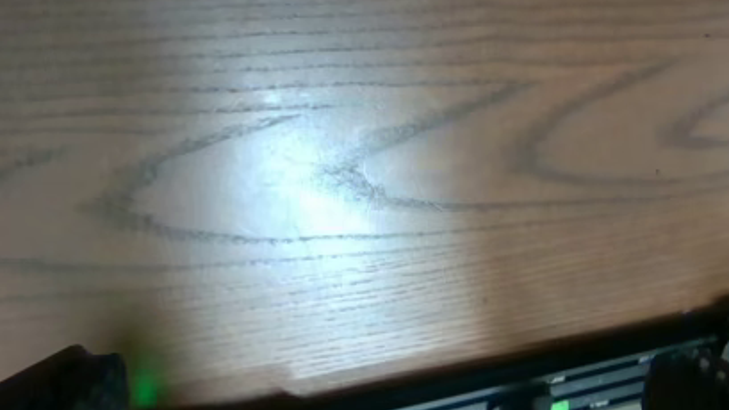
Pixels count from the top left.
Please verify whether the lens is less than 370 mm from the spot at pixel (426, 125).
yes
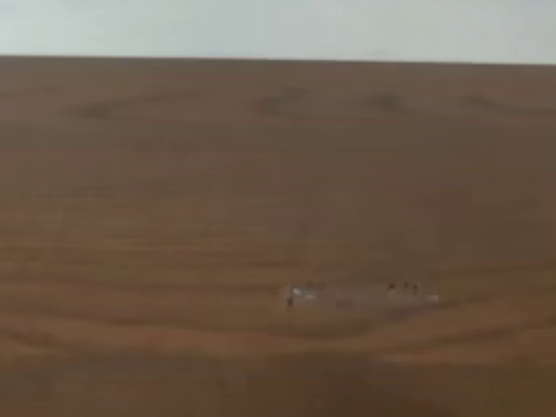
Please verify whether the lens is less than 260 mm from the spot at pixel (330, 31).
no
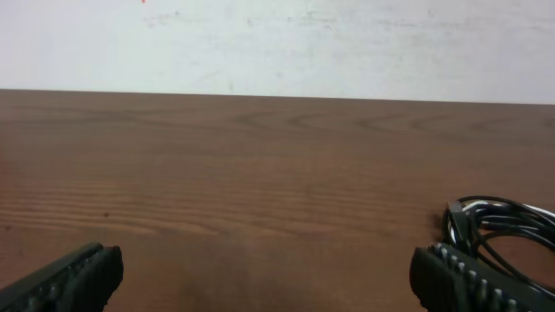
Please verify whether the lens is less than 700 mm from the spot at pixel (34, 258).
yes
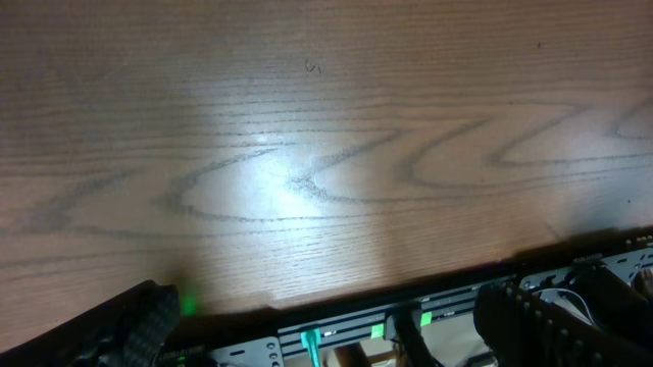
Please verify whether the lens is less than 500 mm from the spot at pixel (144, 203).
yes
